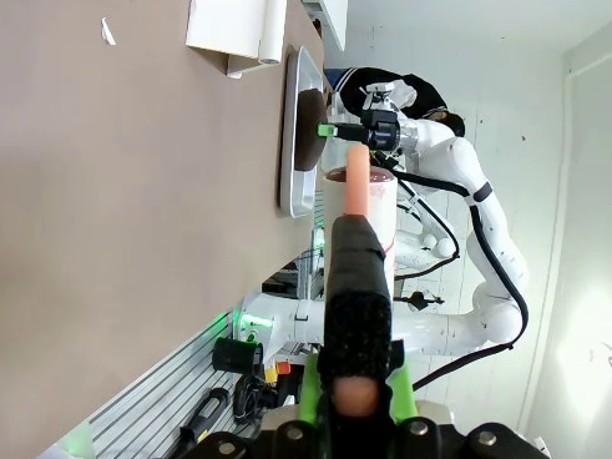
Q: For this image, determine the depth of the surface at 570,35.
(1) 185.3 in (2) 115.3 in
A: (2)
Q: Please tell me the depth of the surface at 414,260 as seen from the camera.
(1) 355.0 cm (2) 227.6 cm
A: (2)
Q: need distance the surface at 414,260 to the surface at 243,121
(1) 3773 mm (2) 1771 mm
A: (2)
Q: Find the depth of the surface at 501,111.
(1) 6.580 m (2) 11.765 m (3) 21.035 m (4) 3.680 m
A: (4)
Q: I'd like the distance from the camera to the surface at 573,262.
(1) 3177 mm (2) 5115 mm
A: (1)
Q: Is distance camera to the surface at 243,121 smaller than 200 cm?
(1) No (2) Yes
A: (2)
